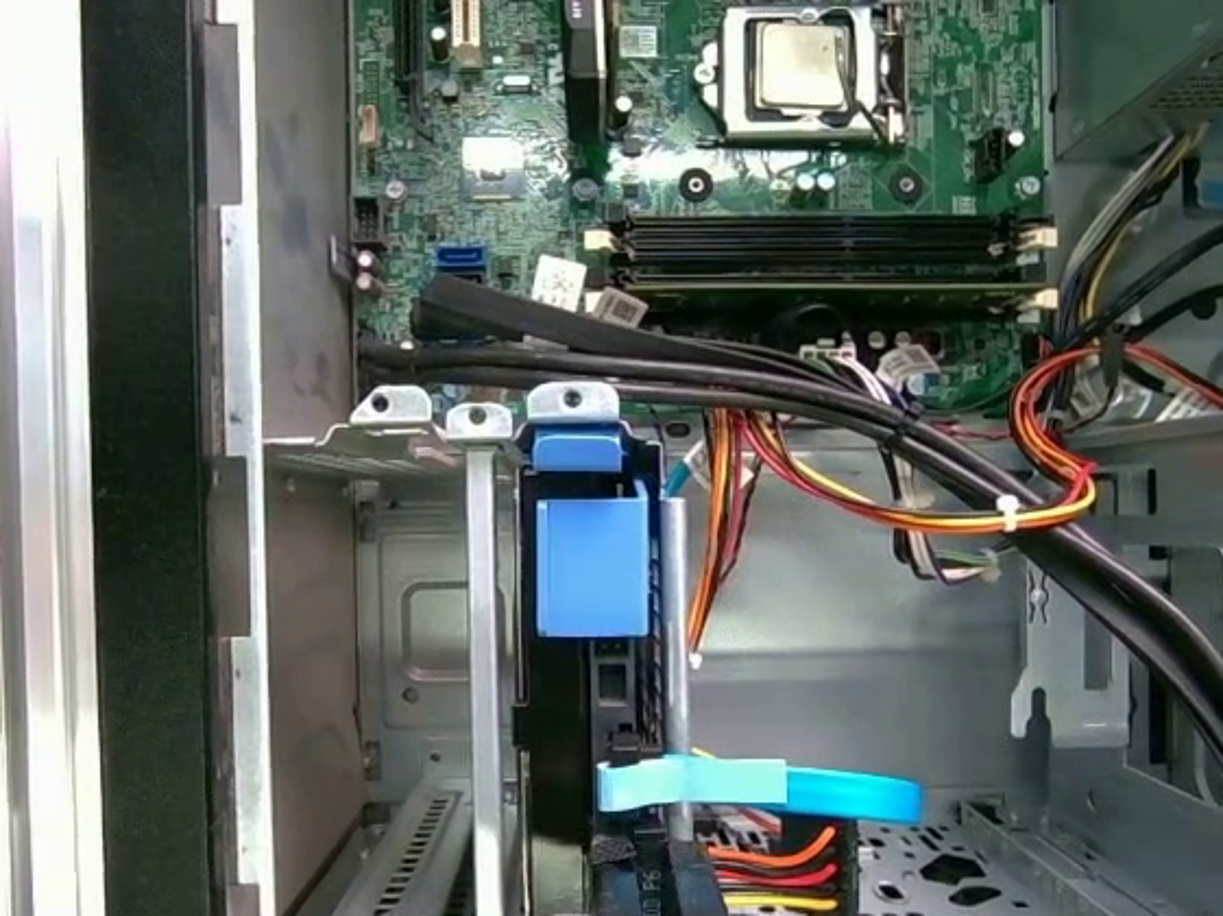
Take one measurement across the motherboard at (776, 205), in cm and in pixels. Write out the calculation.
True size ≈ 24.5 cm
Endpoints: (354, 205), (1045, 205)
Size in pixels = 1045 − 354 = 691 px
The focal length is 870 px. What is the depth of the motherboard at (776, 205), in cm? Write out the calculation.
Depth = focal length × true size / size in pixels = 870 × 24.5 / 691 = 30.8 cm
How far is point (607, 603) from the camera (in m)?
0.16
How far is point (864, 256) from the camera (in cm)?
29.7
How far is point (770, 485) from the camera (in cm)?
32.5
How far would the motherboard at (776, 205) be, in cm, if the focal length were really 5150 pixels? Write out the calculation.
Depth = focal length × true size / size in pixels = 5150 × 24.5 / 691 = 182.6 cm
